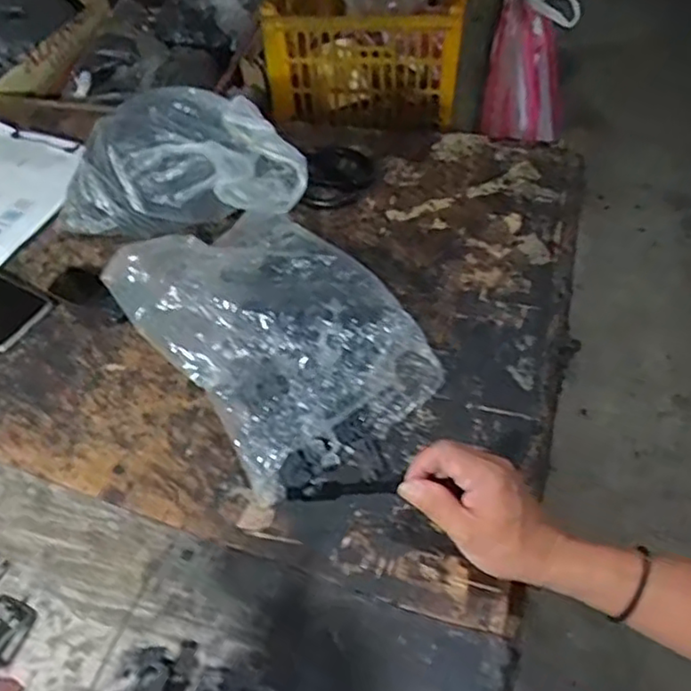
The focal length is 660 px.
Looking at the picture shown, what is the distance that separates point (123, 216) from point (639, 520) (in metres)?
1.083

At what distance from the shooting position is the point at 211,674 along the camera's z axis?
1.555 feet

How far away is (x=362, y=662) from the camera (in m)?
0.469

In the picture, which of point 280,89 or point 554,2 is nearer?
point 554,2

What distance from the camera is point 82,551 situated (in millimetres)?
546

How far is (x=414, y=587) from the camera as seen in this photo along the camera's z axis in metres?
0.500

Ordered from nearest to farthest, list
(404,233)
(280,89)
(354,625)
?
1. (354,625)
2. (404,233)
3. (280,89)

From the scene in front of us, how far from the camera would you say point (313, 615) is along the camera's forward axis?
493 mm

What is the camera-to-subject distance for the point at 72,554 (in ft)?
1.792

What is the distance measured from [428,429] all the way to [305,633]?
7.80 inches

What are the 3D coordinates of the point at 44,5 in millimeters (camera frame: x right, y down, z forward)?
(-562, -633, 1236)

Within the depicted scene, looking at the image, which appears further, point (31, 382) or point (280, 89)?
point (280, 89)

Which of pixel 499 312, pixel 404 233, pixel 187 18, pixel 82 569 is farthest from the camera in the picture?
pixel 187 18

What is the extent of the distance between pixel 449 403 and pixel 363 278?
5.84 inches

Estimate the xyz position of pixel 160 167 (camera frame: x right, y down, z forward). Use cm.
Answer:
(-19.2, -18.5, 69.1)

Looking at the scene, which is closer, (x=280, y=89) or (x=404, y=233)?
(x=404, y=233)

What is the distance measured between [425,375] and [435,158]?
1.099 ft

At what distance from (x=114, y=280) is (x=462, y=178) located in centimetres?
41.4

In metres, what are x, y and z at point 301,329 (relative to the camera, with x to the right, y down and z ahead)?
(-0.040, -0.015, 0.599)

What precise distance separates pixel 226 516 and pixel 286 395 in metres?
0.112

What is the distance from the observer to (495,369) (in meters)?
0.614

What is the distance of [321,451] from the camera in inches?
22.45

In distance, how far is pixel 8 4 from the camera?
121.1 centimetres
